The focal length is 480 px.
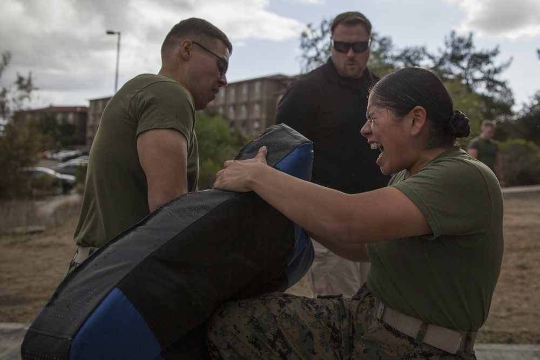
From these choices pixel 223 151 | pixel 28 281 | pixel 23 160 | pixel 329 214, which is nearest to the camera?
pixel 329 214

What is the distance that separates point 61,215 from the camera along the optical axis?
555 inches

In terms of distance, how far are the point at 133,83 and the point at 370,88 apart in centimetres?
110

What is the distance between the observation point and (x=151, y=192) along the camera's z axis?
74.7 inches

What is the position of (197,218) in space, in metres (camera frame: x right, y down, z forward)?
(-0.26, 0.14, 1.70)

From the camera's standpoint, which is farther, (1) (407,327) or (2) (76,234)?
(2) (76,234)

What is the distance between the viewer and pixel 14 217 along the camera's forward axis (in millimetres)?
12898

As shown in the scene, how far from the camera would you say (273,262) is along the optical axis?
202 cm

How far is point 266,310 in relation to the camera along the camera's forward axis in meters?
1.89

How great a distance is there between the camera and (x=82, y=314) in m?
1.46

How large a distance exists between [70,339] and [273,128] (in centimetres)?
120

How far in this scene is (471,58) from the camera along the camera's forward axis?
50500 mm

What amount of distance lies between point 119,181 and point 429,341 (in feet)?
4.54

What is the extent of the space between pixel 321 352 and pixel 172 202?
2.64 ft

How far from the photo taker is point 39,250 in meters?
9.62

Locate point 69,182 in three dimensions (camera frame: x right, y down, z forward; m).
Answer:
(-10.80, 0.15, 25.89)

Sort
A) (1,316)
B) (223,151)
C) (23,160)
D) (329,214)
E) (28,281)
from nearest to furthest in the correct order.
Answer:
(329,214)
(1,316)
(28,281)
(23,160)
(223,151)

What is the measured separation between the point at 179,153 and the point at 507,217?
1210 centimetres

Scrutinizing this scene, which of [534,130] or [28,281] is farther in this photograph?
[534,130]

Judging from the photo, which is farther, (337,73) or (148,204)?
(337,73)

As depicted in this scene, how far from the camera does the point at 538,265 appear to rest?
7.29m

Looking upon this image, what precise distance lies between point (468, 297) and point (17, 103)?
63.8ft

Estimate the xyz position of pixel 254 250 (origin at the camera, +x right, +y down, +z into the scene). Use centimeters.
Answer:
(-6, 28, 187)
